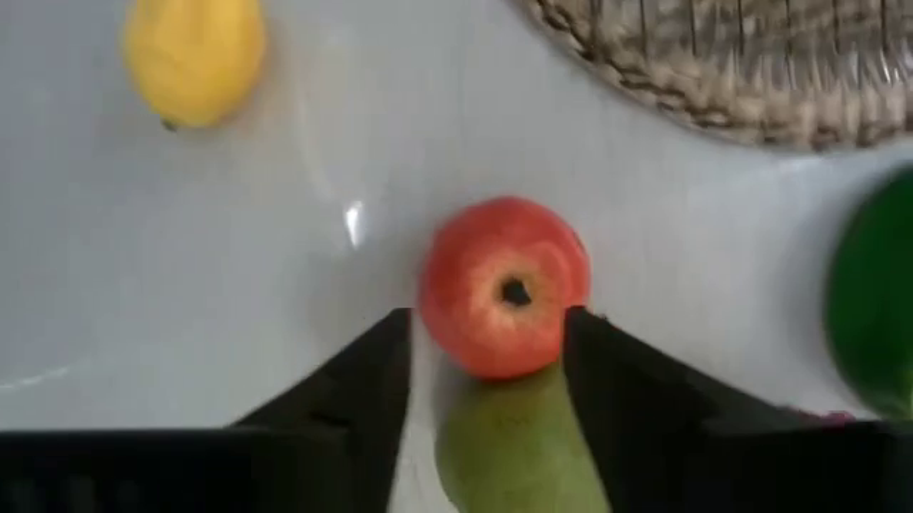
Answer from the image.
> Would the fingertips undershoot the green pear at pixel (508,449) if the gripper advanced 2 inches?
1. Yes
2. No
2
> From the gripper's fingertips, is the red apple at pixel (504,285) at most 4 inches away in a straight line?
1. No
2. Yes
2
